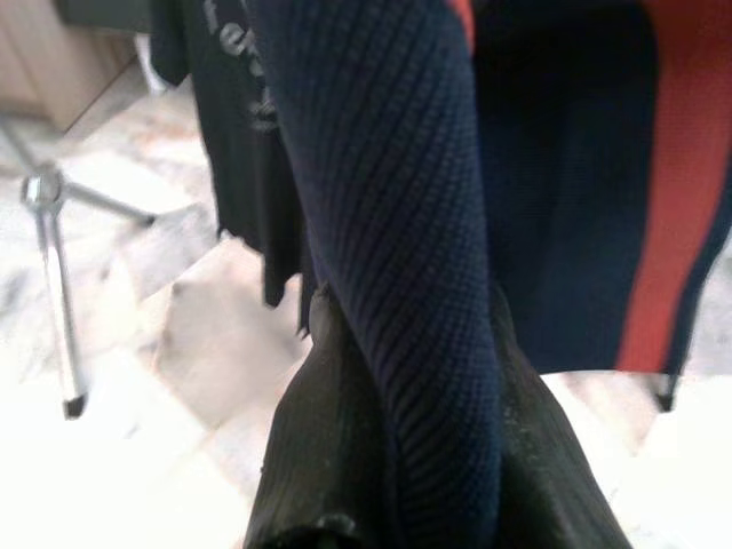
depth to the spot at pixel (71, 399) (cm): 73.0
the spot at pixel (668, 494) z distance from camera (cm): 75.0
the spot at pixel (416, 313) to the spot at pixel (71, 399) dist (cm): 84.9
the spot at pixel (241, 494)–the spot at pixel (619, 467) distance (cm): 61.8
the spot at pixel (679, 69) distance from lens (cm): 8.9
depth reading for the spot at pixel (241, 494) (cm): 69.2
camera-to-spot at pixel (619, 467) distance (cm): 76.9
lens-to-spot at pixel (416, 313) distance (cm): 5.4
